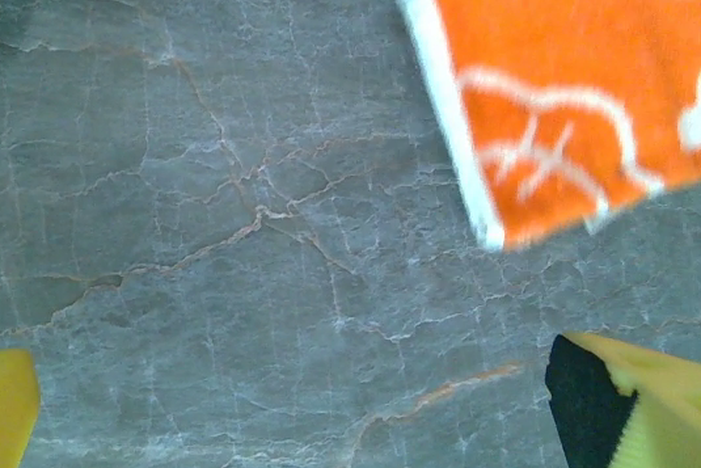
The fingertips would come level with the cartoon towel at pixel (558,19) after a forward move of 0.14 meters.
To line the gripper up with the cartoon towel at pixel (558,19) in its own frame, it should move 0.10 meters to the right and 0.04 meters up.
